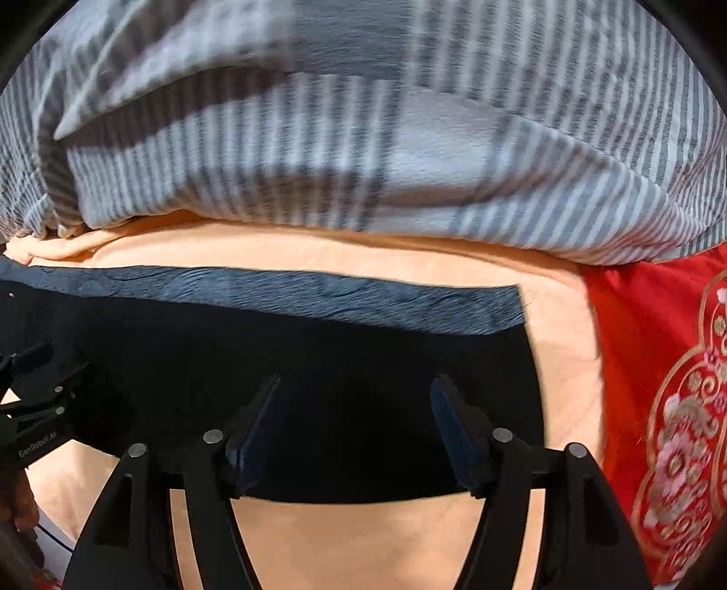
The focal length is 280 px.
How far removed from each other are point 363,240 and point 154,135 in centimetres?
19.9

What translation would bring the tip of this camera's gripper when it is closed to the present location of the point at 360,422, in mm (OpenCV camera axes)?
(-1, 43, 61)

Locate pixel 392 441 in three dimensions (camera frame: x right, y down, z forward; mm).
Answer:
(23, 94, 187)

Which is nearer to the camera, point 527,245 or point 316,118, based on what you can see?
point 316,118

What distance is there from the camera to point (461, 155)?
5.89 inches

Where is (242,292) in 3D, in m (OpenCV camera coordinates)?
(-0.095, -0.014, 0.215)

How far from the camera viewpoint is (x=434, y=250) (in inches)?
9.19

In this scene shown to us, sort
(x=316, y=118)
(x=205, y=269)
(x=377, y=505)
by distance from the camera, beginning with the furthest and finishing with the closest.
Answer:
(x=205, y=269) > (x=377, y=505) > (x=316, y=118)

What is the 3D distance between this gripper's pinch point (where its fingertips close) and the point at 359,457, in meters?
0.087

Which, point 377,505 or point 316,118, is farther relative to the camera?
point 377,505

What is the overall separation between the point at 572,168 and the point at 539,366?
0.548 feet

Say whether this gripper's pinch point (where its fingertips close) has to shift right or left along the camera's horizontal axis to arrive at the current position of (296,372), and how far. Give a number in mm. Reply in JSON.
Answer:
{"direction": "left", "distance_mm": 48}

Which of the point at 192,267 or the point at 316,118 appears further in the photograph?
the point at 192,267

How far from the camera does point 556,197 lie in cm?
16.2

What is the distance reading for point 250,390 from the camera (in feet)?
0.628

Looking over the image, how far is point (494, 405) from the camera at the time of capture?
0.642ft

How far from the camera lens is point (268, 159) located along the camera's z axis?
6.28 inches

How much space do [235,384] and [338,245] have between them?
0.456 feet

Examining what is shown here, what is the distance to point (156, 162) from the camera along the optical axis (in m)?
0.157

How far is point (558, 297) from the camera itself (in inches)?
8.96

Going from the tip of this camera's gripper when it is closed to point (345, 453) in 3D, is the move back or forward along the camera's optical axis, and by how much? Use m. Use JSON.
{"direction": "forward", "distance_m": 0.054}

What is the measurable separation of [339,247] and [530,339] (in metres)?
0.186

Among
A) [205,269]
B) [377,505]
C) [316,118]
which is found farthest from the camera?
[205,269]

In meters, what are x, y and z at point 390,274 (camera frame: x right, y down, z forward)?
(0.025, -0.029, 0.227)

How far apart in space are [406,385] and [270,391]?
126 millimetres

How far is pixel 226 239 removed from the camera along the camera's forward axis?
0.232m

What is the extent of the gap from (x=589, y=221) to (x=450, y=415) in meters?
0.206
